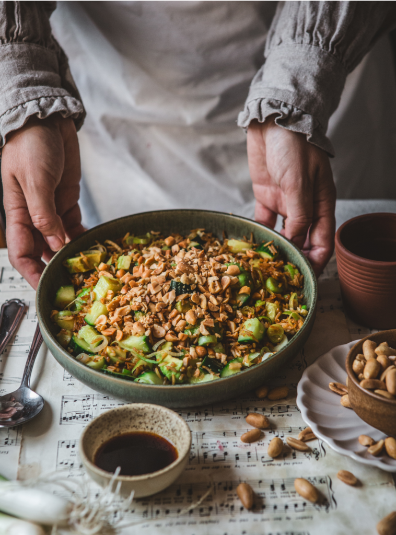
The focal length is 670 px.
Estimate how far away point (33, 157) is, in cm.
64.9
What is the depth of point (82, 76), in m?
0.85
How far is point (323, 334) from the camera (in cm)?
63.4
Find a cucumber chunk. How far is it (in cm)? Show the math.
Position in the image: (83, 263)
Edge pixels: (66, 267), (105, 254)
Span in pixels = √((105 - 66)² + (267 - 254)²) = 41 px
Real span ≈ 4.0 cm
Depth = focal length · real span / span in pixels = 670 · 4.0 / 41 = 65.4 cm
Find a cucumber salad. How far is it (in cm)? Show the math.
Position in the image: (177, 306)
Edge pixels: (51, 314), (302, 299)
Span in pixels = √((302 - 51)² + (314 - 299)²) = 251 px
Real span ≈ 22.3 cm
Depth = focal length · real span / span in pixels = 670 · 22.3 / 251 = 59.5 cm
